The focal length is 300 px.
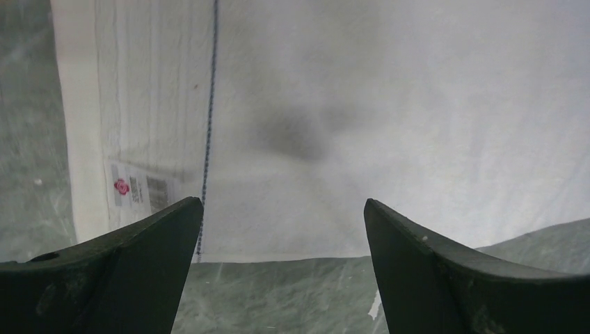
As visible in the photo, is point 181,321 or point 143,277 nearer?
point 143,277

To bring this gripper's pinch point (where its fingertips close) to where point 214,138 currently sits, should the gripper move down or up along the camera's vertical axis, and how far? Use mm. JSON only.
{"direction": "up", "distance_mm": 36}

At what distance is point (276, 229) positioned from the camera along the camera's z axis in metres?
0.216

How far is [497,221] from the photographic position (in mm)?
300

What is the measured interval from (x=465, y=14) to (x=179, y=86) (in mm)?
200

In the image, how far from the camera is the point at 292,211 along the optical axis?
0.216 metres

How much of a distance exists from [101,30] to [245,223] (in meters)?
0.136

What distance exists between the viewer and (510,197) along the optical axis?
294mm

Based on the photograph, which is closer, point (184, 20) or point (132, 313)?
point (132, 313)

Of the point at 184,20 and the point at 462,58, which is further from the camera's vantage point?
the point at 462,58

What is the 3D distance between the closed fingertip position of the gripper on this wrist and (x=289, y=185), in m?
0.059

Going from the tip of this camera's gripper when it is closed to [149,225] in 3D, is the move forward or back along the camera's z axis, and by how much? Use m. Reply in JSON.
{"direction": "back", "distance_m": 0.047}

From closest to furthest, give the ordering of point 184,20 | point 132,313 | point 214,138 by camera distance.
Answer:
point 132,313
point 184,20
point 214,138

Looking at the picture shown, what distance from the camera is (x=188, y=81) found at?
16.5 centimetres

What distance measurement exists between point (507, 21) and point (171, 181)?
0.266 metres

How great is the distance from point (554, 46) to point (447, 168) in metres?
0.134

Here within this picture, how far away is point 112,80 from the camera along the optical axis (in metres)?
0.154

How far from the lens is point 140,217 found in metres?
0.182

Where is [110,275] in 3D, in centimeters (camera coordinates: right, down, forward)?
(-4.7, 2.7, 7.6)

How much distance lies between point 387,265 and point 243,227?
4.62 inches

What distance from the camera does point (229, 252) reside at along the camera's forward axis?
0.210 meters

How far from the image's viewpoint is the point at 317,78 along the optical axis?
189 mm

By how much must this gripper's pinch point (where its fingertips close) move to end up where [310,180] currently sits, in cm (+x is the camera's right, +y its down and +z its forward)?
(1.8, -0.9, 6.3)

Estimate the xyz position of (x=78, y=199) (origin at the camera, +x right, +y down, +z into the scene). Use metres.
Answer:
(-0.121, 0.017, 0.167)

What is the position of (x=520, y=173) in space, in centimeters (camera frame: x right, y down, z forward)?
(21.8, 0.4, 28.7)

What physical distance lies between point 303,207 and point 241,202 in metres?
0.046

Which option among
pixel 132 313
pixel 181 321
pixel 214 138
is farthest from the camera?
pixel 181 321
